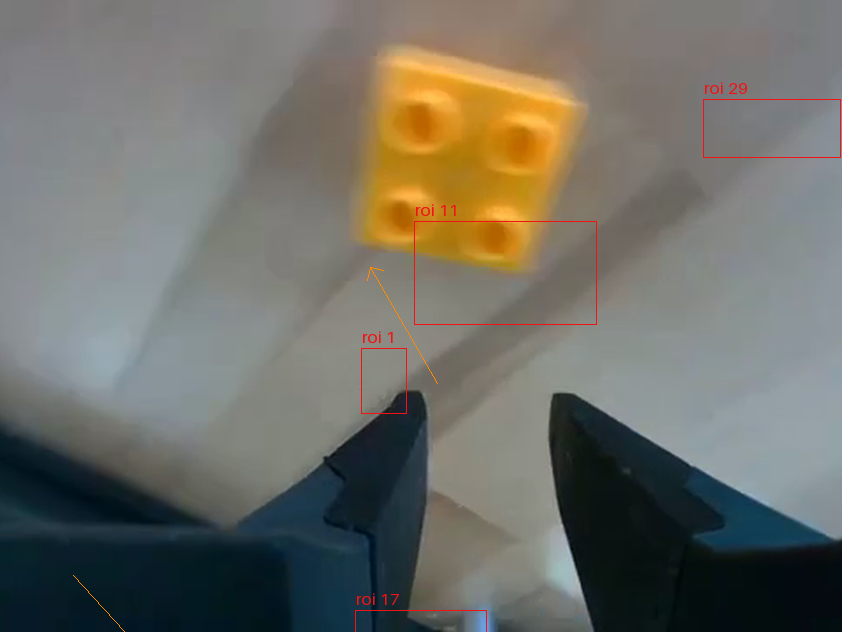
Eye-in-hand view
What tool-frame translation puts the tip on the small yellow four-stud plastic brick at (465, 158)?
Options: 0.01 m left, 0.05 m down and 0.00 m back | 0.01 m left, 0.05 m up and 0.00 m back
0.01 m left, 0.05 m up and 0.00 m back
